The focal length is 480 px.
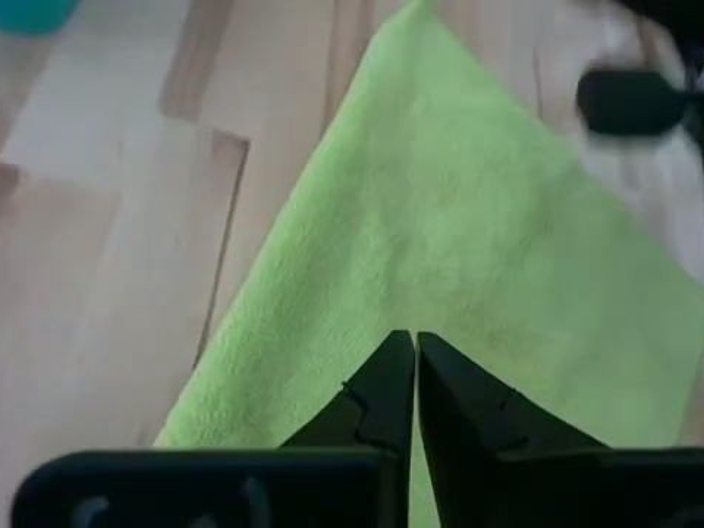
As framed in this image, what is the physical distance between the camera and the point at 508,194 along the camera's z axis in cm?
27.3

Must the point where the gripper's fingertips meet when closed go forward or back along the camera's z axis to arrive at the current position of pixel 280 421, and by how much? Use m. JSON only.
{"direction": "forward", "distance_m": 0.071}

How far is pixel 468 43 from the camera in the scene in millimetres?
315

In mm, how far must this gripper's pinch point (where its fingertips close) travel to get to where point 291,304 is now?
98

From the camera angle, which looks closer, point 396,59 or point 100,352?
point 100,352

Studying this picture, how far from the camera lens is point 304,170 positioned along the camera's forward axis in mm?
227

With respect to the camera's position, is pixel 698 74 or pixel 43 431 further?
pixel 698 74

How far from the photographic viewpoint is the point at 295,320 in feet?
0.646

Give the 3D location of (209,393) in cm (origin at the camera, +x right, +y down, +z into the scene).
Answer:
(-5.2, 4.7, 17.4)

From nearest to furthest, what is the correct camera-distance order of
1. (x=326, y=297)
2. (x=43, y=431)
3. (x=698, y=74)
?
(x=43, y=431)
(x=326, y=297)
(x=698, y=74)

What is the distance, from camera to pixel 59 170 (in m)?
0.185

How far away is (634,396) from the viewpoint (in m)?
0.249

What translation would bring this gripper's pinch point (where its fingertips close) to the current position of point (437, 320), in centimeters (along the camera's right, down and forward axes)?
(2.6, 0.6, 11.3)

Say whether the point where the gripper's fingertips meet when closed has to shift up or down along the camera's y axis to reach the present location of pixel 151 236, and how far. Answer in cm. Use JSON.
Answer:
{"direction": "up", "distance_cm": 3.1}

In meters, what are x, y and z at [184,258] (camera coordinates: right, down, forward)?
(-0.066, -0.002, 0.190)

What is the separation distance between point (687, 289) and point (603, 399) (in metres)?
0.122

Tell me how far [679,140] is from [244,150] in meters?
0.354

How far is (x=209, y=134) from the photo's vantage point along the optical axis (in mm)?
216

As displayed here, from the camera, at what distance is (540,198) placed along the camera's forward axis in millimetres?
282

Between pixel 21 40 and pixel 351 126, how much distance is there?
14.6 centimetres

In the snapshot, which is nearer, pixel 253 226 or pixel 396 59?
pixel 253 226

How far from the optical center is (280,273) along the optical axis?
0.203m

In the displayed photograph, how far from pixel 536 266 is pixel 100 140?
8.65 inches

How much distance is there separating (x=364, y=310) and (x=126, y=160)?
11.7 centimetres

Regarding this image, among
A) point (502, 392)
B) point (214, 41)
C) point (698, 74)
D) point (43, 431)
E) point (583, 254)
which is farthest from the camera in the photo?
point (698, 74)

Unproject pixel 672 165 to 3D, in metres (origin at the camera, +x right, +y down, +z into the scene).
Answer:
(0.247, -0.076, 0.354)

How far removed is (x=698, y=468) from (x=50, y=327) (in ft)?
0.601
